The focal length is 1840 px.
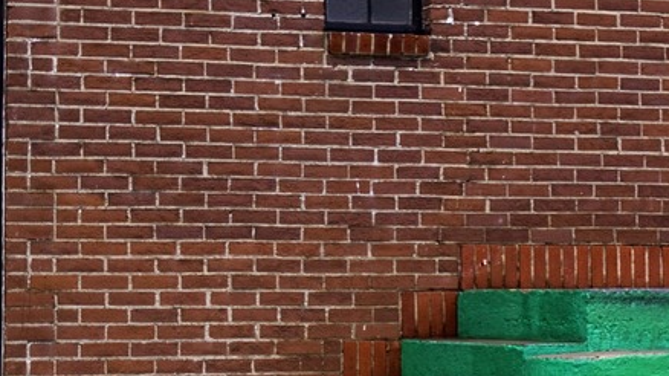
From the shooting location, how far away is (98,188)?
8.89 metres

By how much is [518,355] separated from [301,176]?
5.41 ft

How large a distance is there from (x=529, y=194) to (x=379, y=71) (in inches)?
40.3

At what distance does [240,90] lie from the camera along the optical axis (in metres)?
9.15

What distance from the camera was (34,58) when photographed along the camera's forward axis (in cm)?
885

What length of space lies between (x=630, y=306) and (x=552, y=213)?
1278 millimetres

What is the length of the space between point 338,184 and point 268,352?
36.1 inches

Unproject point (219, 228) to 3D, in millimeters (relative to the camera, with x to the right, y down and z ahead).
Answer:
(-567, 199, 9072)

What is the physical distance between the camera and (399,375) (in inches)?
365

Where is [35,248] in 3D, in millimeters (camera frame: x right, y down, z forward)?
(-1415, 286, 8788)

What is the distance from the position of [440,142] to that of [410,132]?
6.9 inches

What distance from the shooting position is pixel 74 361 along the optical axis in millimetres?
8804

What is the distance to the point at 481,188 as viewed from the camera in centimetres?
949

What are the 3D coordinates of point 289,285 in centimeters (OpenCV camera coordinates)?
(-22, 48, 915)

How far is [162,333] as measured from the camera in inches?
352

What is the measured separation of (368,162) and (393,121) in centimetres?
25

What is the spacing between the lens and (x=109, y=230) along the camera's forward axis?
8891 millimetres

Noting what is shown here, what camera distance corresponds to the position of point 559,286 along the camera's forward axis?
9.52 meters
